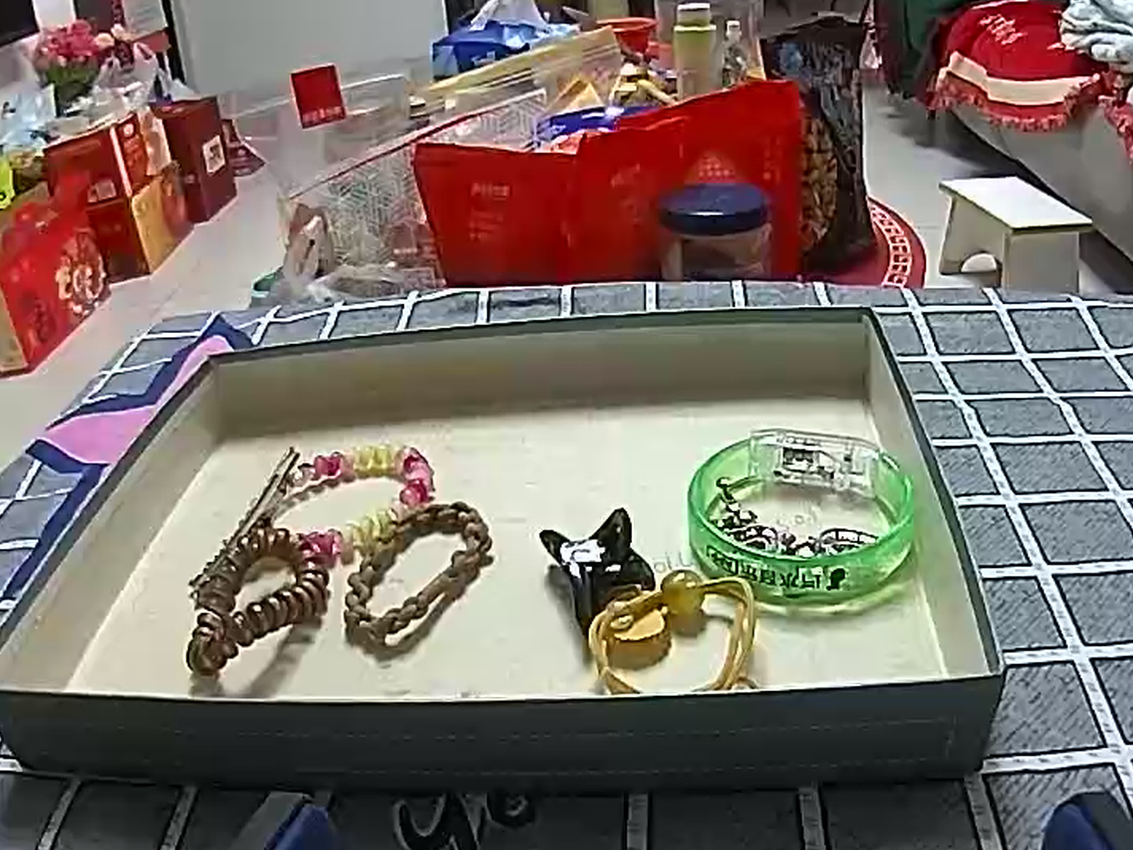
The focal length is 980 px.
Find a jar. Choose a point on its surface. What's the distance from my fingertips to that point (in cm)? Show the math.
Where the fingertips would meet: at (691, 815), depth ≈ 12.9 cm
Jar: at (713, 230), depth ≈ 74.8 cm
Ahead = object depth − fingertip depth = 74.8 − 12.9 = 61.9 cm
Right of the fingertips ≈ 2.3 cm
Down from the fingertips ≈ -28.6 cm
Total distance = √(ahead² + right² + down²) = √(61.9² + 2.3² + (-28.6)²) = 68.2 cm
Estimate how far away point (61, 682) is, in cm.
27.5
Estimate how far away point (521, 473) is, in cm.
35.5
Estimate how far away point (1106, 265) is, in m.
1.728
